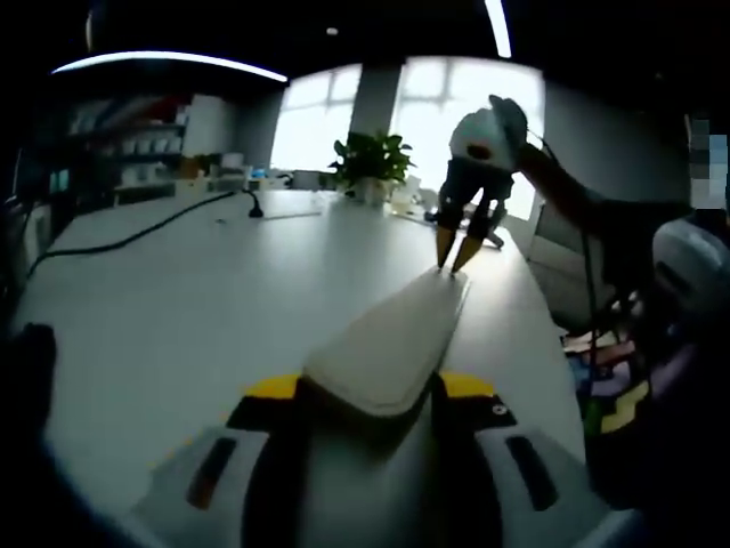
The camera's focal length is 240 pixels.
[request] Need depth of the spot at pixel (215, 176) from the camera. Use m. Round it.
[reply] 2.14 meters
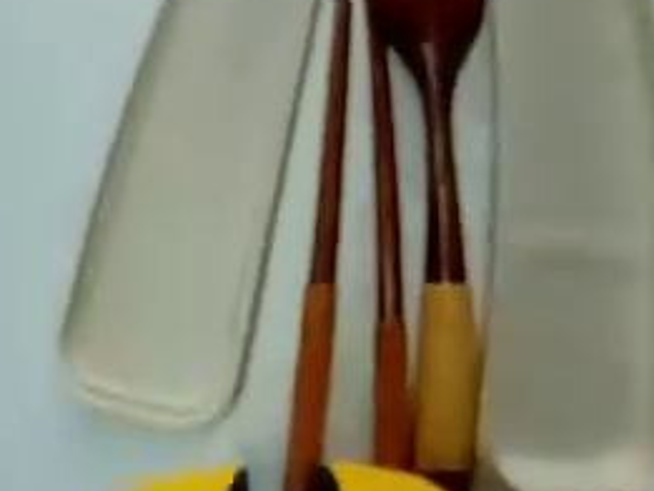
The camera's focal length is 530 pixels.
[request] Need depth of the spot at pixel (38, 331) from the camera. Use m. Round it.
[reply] 0.14 meters
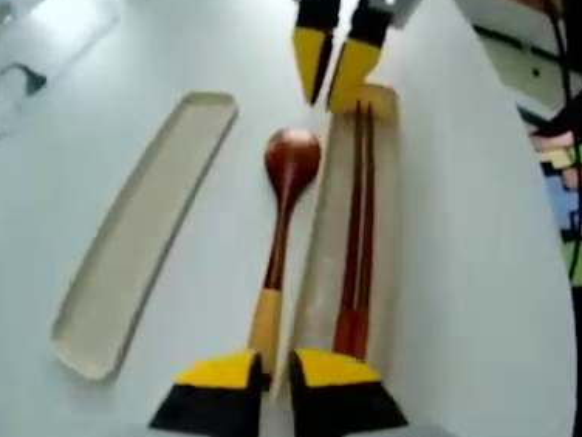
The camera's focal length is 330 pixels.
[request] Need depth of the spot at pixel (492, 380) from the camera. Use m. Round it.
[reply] 0.14 meters
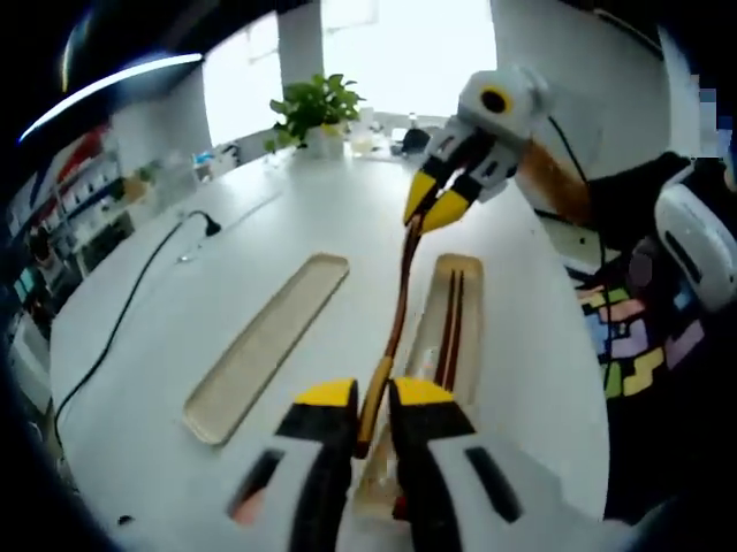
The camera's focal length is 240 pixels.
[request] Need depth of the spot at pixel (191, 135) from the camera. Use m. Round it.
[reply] 2.76 meters
